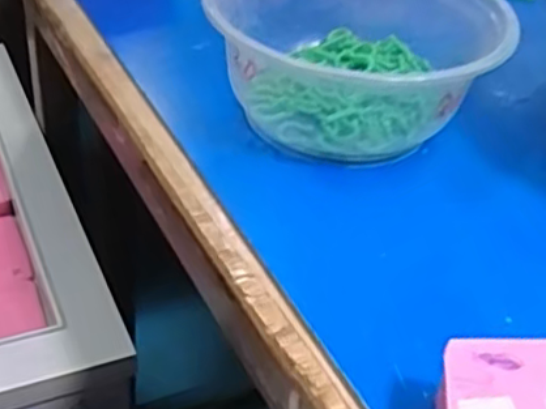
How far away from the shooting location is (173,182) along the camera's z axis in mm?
341

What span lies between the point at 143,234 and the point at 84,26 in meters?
0.638

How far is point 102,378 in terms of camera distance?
1.491ft

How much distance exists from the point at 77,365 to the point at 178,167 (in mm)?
162

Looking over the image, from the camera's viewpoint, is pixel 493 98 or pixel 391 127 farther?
pixel 493 98

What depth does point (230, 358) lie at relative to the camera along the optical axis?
1089mm

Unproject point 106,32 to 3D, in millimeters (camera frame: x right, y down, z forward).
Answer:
(-96, -99, 436)

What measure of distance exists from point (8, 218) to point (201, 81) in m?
0.243

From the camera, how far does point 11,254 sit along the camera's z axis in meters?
0.546

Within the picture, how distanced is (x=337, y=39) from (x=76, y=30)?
153 millimetres

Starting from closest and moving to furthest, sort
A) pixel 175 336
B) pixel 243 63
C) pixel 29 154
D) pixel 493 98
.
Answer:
1. pixel 243 63
2. pixel 493 98
3. pixel 29 154
4. pixel 175 336

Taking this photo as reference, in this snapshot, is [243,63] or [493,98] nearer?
[243,63]

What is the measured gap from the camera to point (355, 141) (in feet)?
1.149

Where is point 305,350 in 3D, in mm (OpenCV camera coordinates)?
(10, 51, 277)

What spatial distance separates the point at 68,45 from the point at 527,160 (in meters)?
0.260

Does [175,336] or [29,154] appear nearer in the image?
[29,154]

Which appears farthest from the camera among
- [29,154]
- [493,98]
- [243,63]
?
[29,154]

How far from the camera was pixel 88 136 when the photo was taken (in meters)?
0.916

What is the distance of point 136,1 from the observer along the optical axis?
47.3 centimetres

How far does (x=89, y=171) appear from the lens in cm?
97.3

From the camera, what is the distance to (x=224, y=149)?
377 mm

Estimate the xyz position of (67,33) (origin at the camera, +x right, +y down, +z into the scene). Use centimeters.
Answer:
(-12.0, -10.0, 43.9)

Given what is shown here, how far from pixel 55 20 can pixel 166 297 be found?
705 millimetres
